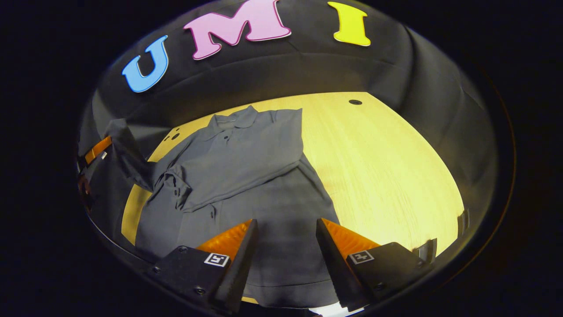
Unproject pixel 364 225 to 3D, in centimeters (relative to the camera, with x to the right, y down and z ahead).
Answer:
(12.8, 11.2, 17.1)

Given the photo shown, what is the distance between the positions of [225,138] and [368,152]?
1.301 ft

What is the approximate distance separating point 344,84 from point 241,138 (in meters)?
0.503

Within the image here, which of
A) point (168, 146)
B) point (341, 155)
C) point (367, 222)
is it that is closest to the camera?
point (367, 222)

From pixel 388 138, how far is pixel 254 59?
513 mm

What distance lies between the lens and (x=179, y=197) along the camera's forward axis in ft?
0.770

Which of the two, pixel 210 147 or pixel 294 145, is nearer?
pixel 294 145

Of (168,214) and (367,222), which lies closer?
(367,222)

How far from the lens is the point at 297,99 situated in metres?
0.525

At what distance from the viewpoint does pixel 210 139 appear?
16.78 inches

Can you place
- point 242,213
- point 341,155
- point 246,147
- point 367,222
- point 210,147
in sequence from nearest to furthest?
point 367,222
point 242,213
point 341,155
point 246,147
point 210,147

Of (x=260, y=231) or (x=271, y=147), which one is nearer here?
(x=260, y=231)

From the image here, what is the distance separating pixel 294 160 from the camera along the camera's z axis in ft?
0.829

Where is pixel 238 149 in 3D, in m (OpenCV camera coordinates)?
(-0.113, -0.036, 0.344)

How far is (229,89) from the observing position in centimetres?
47.4

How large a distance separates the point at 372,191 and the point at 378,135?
0.191m

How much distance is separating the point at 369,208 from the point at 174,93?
2.562ft

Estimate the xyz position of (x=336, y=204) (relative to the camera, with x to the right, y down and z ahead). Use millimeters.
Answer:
(88, 78, 210)

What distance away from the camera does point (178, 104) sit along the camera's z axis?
474 millimetres

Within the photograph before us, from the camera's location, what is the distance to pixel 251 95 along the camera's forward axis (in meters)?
0.523

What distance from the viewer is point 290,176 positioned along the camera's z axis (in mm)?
252

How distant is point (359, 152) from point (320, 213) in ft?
0.593

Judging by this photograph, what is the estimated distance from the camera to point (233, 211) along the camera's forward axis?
0.219 metres
